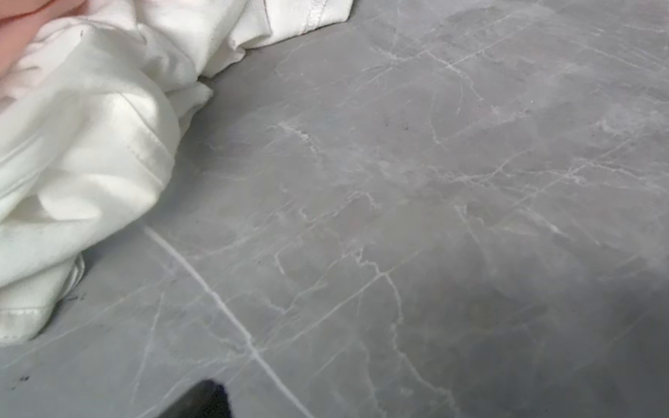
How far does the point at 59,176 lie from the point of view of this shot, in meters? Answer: ~0.219 m.
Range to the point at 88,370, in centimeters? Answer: ~21.8 cm.
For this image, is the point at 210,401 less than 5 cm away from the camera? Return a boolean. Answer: False
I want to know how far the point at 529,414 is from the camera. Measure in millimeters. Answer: ~161 mm.
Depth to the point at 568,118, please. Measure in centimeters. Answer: ~20.7 cm.
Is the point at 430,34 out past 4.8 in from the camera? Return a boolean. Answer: True
